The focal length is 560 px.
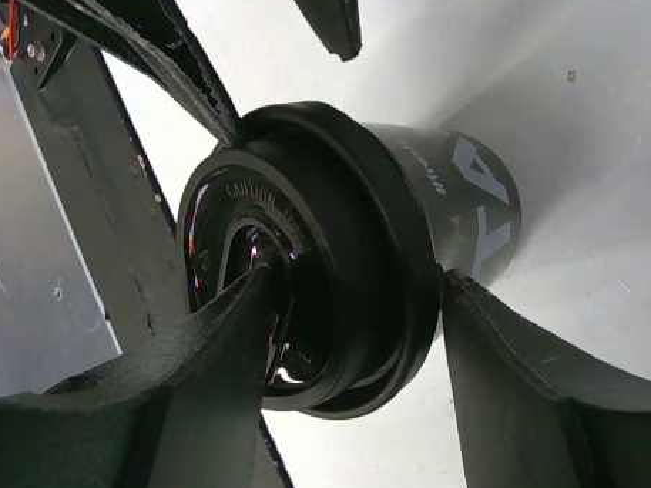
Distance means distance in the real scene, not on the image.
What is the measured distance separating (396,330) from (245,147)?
2.26 inches

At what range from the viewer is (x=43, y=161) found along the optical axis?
46.1cm

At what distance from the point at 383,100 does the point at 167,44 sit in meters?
0.133

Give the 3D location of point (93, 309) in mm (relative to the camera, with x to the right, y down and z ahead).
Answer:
(-182, 51, 452)

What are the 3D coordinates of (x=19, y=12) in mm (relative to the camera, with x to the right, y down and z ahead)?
(-233, -177, 428)

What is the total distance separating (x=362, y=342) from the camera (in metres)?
0.131

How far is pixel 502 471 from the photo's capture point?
3.31 inches

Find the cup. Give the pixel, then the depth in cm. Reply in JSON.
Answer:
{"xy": [470, 205], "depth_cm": 15.9}

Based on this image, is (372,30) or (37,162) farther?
(37,162)

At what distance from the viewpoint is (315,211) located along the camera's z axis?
12.4 centimetres

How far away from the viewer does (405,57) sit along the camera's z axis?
224 millimetres

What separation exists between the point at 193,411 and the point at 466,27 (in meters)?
0.178

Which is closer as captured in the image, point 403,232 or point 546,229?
point 403,232

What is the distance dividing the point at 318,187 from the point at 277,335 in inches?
1.54

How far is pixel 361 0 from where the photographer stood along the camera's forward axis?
0.762 feet

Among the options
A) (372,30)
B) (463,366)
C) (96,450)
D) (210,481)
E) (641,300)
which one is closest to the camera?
(96,450)

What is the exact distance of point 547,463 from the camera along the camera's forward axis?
0.063m

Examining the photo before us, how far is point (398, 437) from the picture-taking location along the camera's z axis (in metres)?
0.271
